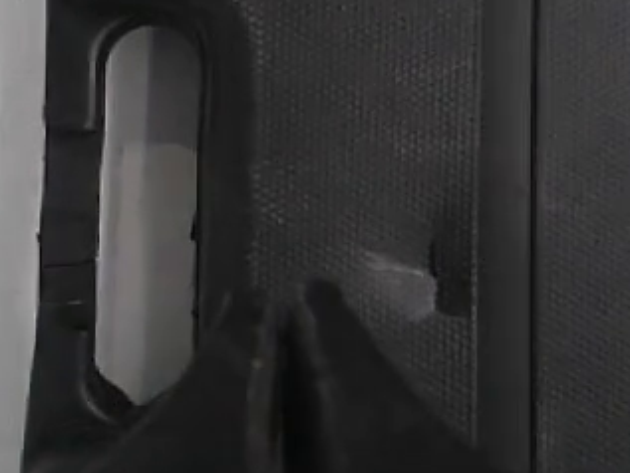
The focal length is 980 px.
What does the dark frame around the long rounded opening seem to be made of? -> black plastic
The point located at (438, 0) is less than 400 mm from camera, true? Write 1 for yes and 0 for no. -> 1
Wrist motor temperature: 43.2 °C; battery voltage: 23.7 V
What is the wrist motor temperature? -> The wrist motor temperature is 43.2 °C.
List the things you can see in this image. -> dark textured panel, elongated opening, gripper fingers, pale surface
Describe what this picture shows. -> A dim, blurry close-up shows dark gripper fingers in front of a black textured panel with a long rounded opening on the left and a torn-looking spot near the middle.
